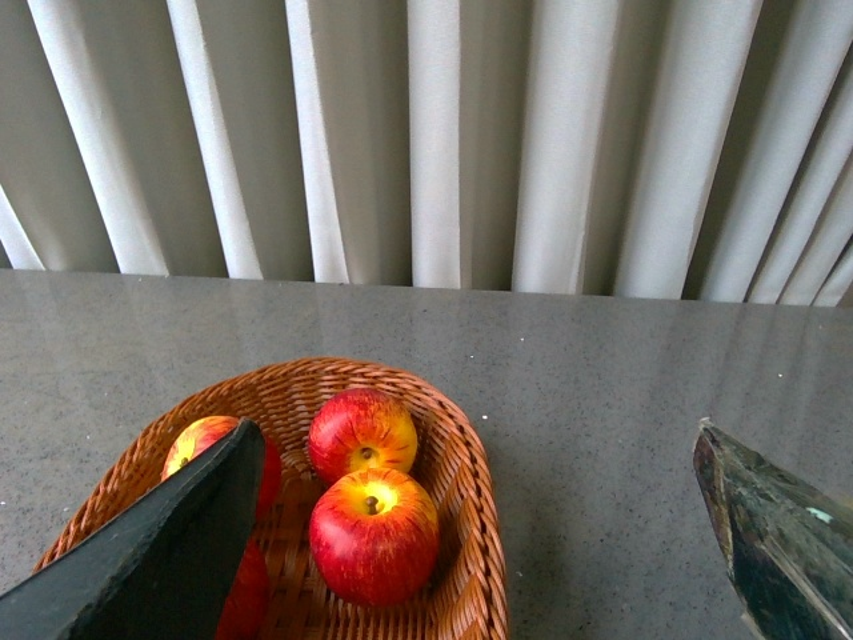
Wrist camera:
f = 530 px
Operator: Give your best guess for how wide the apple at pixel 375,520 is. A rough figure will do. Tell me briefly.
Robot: The apple at pixel 375,520: about 7 cm.
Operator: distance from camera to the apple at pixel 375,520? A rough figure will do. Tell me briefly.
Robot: The apple at pixel 375,520 sits about 27 cm away.
